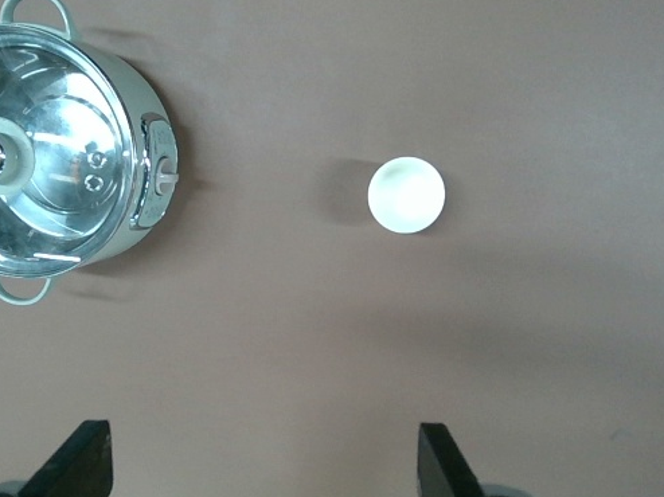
pixel 608,24 depth value = 23.0 inches
pixel of the grey-green cooking pot = 30,148
viewer distance to pixel 487,128 = 23.8 inches
